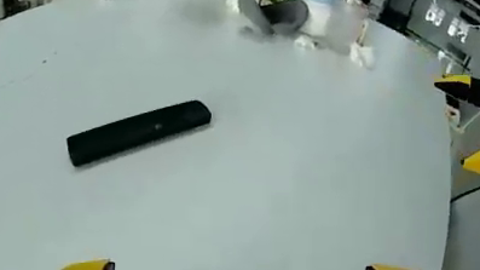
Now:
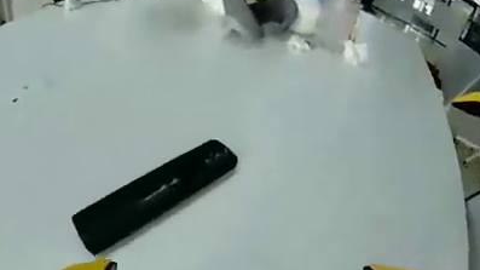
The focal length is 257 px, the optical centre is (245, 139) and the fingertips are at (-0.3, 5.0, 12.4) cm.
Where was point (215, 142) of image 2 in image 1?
[201, 105]
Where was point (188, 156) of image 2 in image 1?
[171, 109]
